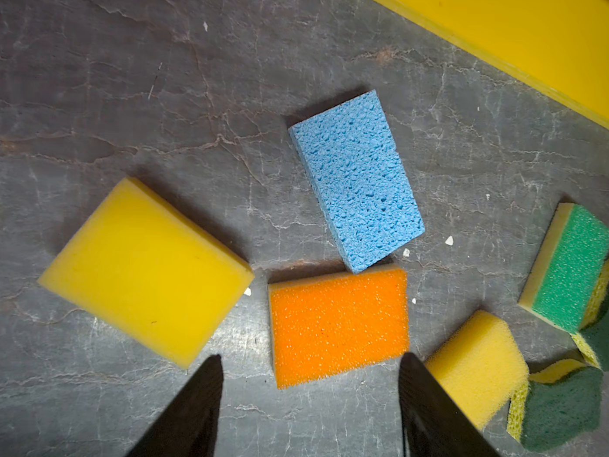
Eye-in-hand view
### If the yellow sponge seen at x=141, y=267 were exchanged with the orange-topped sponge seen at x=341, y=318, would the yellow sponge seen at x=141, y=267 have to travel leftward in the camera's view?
no

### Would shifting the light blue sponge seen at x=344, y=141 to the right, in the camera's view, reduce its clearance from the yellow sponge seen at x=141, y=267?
no

